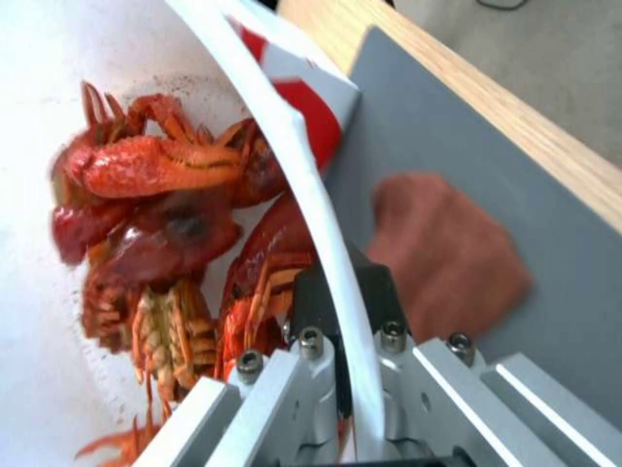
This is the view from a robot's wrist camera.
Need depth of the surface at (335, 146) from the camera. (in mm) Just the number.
420
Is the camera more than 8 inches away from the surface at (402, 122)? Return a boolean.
True
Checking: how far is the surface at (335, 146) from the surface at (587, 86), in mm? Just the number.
837
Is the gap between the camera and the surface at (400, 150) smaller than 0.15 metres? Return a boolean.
False
